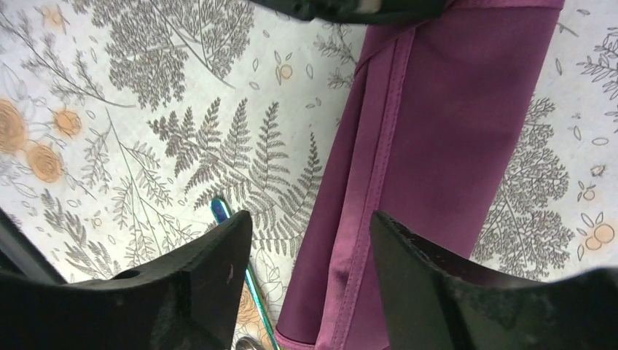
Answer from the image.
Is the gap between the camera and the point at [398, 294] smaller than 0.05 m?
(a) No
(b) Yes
a

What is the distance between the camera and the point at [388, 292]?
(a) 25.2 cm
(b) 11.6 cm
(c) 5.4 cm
b

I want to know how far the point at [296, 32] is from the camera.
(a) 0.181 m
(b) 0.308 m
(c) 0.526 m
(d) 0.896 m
a

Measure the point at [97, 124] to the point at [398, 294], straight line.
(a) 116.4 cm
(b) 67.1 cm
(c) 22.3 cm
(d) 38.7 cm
c

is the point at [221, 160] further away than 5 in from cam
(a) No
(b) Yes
b

